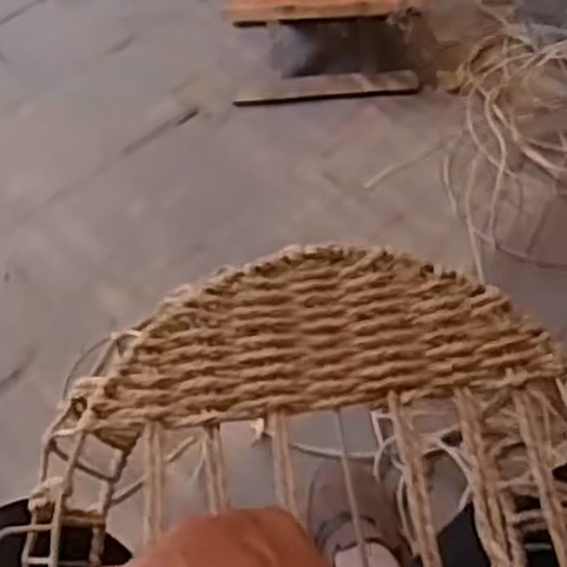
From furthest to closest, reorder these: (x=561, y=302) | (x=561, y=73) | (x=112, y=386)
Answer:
1. (x=561, y=73)
2. (x=561, y=302)
3. (x=112, y=386)

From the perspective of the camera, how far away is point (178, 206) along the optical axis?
124.0 cm

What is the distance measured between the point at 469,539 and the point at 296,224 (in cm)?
49.5

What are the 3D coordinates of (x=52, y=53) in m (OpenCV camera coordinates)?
(-0.393, -0.390, 1.466)

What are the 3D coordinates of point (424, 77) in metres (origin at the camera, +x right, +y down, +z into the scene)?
(0.224, -0.327, 1.380)

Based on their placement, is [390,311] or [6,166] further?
[6,166]

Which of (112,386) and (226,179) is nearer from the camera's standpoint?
(112,386)

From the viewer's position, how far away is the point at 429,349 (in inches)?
18.22

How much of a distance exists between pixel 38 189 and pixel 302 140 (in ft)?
1.317

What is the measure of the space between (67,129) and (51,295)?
31.4 cm

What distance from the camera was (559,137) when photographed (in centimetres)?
131.0

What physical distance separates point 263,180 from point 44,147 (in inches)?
13.60

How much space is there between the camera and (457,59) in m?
1.420

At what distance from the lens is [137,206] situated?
4.096 ft

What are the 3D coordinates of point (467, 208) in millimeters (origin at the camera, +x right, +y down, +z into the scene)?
(240, -100, 1162)

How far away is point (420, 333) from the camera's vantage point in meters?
0.465

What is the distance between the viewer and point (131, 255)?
119.7cm

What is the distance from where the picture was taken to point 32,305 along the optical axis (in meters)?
1.149

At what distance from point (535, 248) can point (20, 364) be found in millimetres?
673

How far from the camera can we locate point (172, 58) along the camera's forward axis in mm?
1417

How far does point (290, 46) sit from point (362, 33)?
0.120 m

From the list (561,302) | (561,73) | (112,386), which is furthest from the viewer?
(561,73)

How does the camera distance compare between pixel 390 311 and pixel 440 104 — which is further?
pixel 440 104
